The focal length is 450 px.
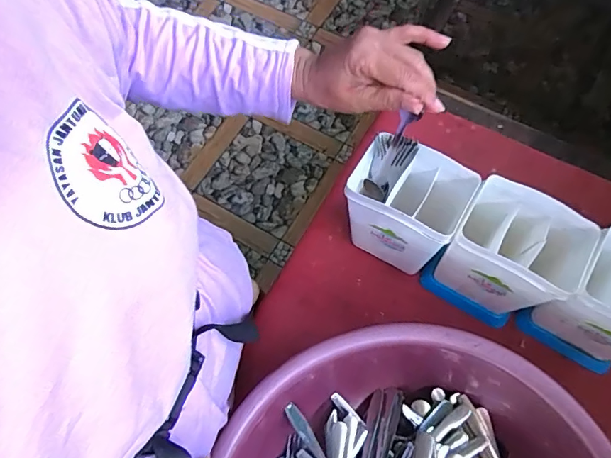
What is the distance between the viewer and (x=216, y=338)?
1.266 ft

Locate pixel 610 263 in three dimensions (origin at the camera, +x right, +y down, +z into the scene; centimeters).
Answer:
(33.2, 3.7, 49.0)

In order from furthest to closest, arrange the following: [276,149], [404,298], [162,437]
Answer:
[276,149] → [404,298] → [162,437]

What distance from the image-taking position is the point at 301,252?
0.607 metres

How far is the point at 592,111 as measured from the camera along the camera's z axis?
150.7 centimetres

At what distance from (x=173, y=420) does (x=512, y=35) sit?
5.961 feet

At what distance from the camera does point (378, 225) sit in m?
0.508

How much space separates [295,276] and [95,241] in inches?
15.50

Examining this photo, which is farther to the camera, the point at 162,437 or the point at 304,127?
the point at 304,127

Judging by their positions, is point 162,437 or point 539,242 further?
point 539,242

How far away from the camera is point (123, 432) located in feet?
0.844

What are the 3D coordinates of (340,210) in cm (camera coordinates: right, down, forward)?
(4.8, -2.6, 61.3)

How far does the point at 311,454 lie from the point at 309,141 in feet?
3.712

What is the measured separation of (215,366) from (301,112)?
49.59 inches

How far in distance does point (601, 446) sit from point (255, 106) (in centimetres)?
44.1

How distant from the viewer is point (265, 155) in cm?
147.8

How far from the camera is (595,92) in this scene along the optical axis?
150.3 cm

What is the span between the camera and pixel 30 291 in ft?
0.673

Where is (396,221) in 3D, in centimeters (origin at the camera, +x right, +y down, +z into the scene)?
(9.6, -0.8, 47.3)

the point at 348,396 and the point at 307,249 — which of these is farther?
the point at 307,249

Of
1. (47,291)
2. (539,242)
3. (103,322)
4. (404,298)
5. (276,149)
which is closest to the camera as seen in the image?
(47,291)

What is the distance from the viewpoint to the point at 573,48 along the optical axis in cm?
158.9

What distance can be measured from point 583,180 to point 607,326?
0.961ft
